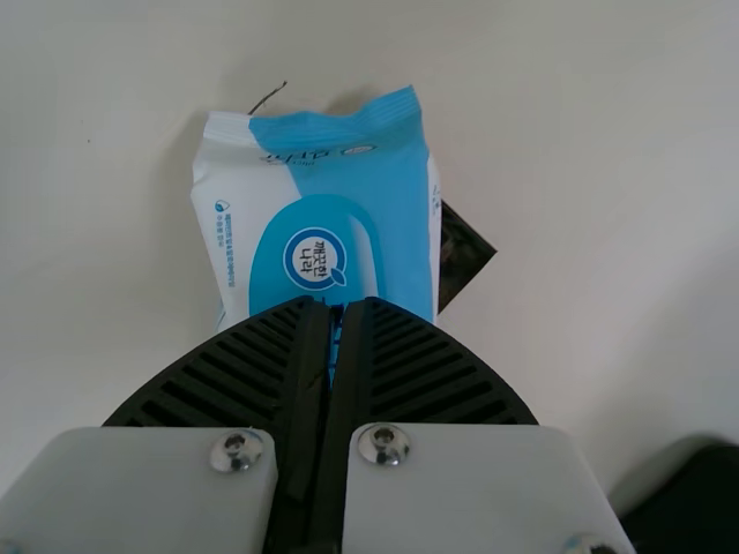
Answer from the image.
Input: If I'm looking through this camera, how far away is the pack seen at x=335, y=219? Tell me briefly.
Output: From the viewpoint of this photo, the pack seen at x=335, y=219 is 13.9 centimetres away.
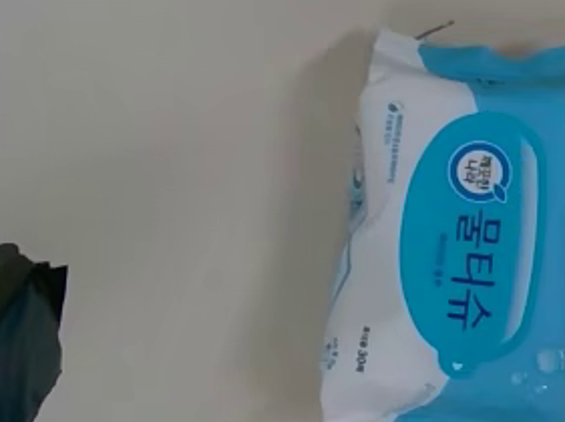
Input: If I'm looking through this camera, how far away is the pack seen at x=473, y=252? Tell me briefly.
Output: From the viewpoint of this photo, the pack seen at x=473, y=252 is 23.7 centimetres away.
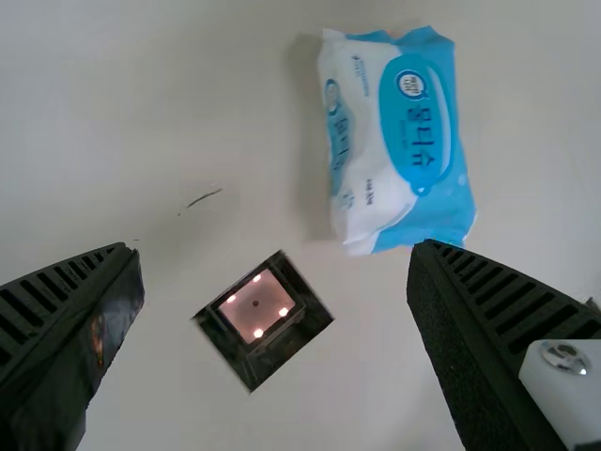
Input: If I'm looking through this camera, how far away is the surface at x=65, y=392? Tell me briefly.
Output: From the viewpoint of this photo, the surface at x=65, y=392 is 7.3 centimetres away.
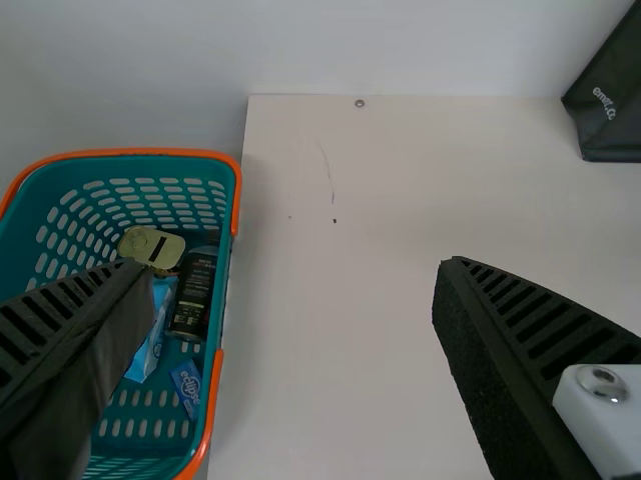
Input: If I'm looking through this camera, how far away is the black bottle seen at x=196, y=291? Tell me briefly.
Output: From the viewpoint of this photo, the black bottle seen at x=196, y=291 is 53.5 centimetres away.
